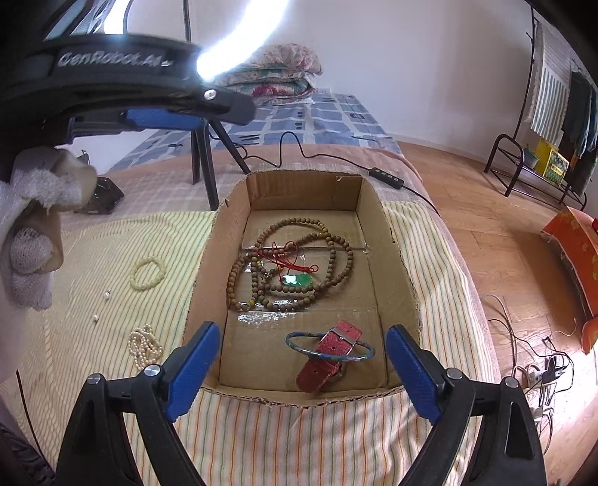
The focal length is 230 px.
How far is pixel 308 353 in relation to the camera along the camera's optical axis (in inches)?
5.63

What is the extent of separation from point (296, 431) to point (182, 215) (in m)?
0.337

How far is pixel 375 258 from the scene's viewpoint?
248 millimetres

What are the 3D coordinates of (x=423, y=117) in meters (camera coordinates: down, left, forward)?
(-1.035, -0.887, 1.257)

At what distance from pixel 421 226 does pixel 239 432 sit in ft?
1.111

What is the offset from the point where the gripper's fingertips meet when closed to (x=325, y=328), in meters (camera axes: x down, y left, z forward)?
(0.028, -0.022, 0.082)

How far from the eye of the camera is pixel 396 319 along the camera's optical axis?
185 mm

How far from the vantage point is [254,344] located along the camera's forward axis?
0.202 meters

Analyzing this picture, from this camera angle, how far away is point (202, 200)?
0.368m

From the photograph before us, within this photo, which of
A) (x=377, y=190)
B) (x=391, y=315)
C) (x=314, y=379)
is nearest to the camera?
(x=314, y=379)

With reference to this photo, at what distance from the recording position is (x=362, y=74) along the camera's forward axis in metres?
1.098

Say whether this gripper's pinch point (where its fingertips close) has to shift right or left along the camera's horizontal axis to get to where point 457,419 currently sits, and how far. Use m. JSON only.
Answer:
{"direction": "right", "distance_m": 0.046}

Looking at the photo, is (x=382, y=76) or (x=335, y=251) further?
(x=382, y=76)

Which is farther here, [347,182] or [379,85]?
[379,85]

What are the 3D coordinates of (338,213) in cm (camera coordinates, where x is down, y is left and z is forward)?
(-6.7, -5.4, 31.9)

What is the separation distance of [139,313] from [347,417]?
0.254 meters

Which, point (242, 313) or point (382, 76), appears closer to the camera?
point (242, 313)

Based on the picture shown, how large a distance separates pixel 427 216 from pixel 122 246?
19.44 inches

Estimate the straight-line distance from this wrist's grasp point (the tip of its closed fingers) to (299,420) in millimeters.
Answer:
104

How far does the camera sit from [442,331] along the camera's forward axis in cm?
20.7

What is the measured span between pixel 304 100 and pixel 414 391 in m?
1.188

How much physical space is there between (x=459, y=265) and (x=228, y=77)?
1150mm

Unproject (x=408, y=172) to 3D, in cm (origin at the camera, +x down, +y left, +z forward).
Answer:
(-19.4, -23.7, 44.2)

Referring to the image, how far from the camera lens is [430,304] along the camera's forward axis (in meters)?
0.227

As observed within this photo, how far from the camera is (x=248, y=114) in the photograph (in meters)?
0.110

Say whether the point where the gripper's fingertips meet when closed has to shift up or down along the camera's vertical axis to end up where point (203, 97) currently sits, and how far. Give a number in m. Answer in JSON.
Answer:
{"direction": "up", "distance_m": 0.114}

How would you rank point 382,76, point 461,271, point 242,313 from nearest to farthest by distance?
point 242,313 < point 461,271 < point 382,76
